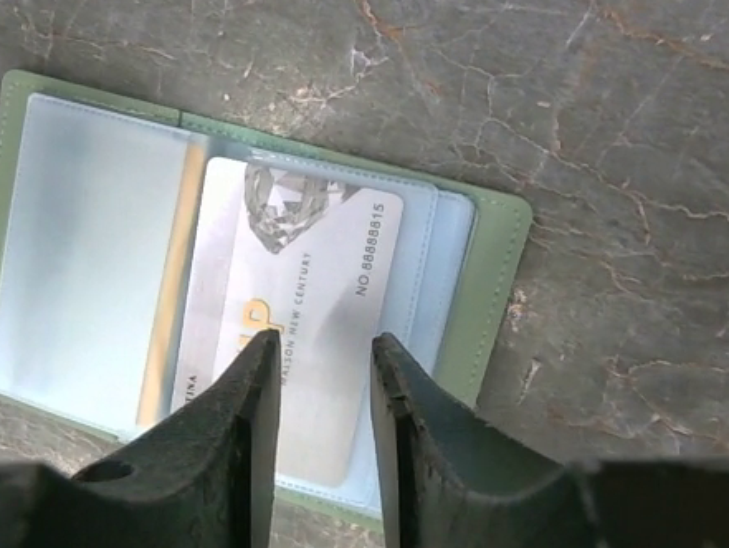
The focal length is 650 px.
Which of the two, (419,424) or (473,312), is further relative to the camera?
(473,312)

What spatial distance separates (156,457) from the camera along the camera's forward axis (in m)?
0.079

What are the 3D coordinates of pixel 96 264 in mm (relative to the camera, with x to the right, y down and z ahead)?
(-81, -3, 192)

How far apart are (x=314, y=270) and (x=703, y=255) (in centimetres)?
10.2

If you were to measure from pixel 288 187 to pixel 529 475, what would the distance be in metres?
0.117

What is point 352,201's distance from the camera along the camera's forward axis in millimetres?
173

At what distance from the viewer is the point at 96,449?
0.679 feet

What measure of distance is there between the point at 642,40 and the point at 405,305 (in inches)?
3.54

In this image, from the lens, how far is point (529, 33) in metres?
0.169

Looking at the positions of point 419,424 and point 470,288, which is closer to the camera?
point 419,424

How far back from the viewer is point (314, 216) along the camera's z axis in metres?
0.173

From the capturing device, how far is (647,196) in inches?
6.74

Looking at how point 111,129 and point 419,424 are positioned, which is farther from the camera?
point 111,129

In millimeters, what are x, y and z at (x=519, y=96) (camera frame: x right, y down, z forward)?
(41, -46, 172)

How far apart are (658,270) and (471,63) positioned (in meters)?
0.073

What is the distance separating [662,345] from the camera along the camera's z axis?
0.580 feet

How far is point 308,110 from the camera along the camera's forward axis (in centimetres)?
18.0

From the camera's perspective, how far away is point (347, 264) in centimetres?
17.6

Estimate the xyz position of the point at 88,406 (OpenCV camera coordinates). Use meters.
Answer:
(-0.086, 0.041, 0.196)

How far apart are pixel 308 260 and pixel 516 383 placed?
6.8 cm

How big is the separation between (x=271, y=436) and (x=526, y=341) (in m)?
0.084
